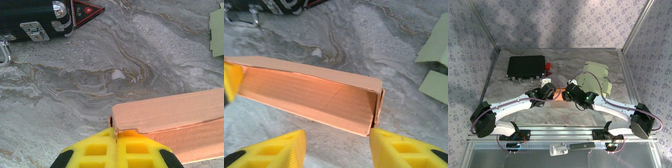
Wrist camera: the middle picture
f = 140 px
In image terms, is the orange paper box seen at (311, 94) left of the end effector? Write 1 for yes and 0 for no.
1
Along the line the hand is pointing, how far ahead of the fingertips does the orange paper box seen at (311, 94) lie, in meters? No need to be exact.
0.04 meters
